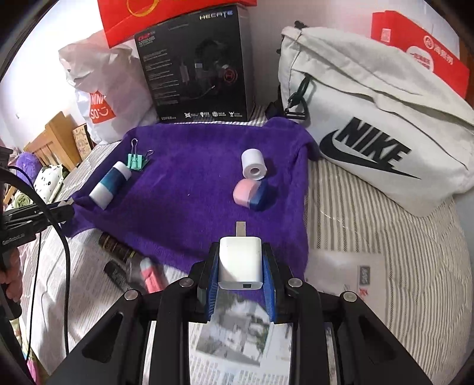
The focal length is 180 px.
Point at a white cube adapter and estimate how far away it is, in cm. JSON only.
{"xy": [240, 272], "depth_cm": 9.4}
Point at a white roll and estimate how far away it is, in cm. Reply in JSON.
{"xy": [254, 166], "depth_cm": 21.4}
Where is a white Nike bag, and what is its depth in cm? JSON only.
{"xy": [384, 118], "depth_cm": 14.2}
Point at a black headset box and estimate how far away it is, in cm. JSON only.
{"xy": [196, 56], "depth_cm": 23.6}
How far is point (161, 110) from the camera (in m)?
0.342
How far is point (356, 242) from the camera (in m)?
0.170
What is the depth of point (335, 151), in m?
0.215
